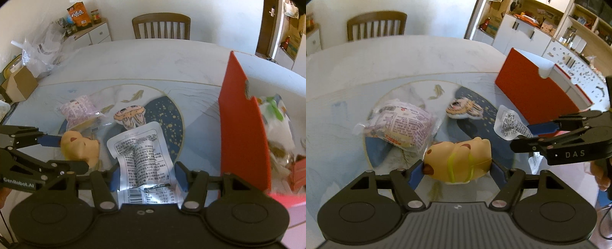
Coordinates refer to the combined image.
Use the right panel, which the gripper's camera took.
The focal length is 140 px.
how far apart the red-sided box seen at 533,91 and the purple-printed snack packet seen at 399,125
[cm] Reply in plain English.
Between the red-sided box seen at 533,91 and the purple-printed snack packet seen at 399,125, the distance is 26.1 cm.
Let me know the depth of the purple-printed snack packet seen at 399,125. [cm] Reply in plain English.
The z-distance from the camera to the purple-printed snack packet seen at 399,125 is 14.8 cm.
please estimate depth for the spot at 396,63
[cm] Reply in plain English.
In this image, the depth of the spot at 396,63 is roughly 30.0 cm.
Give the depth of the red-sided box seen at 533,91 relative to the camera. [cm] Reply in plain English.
By my estimate, the red-sided box seen at 533,91 is 26.3 cm from the camera.
